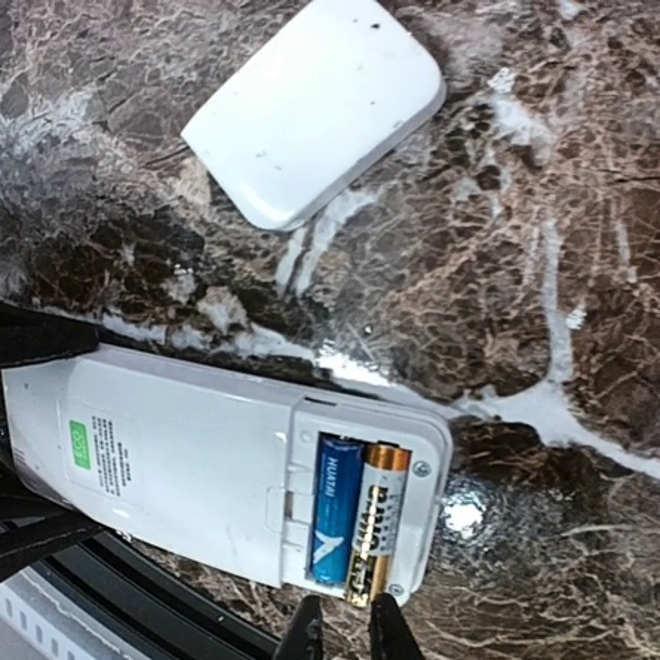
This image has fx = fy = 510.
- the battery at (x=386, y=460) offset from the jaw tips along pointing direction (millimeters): 27
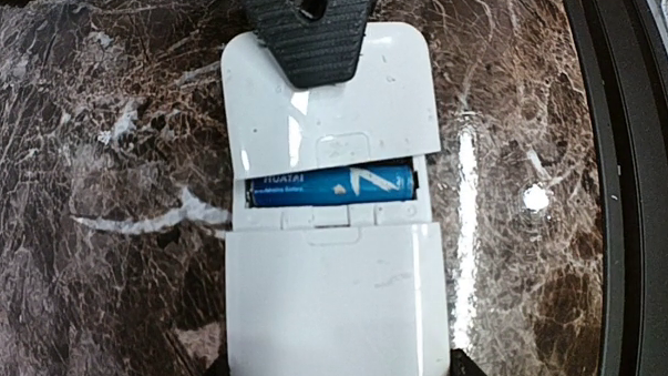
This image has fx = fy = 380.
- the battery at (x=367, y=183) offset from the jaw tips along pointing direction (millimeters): 24
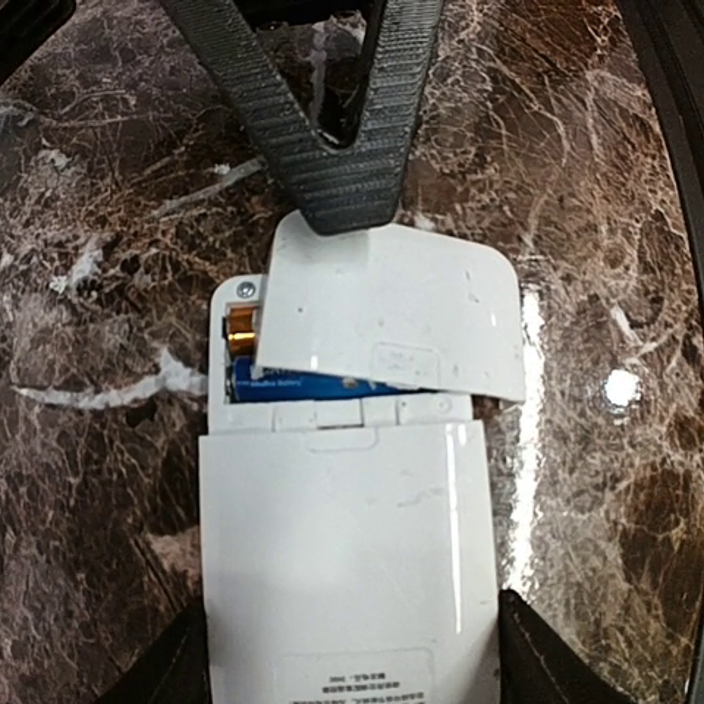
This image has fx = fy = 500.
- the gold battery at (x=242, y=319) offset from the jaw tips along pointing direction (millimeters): 32
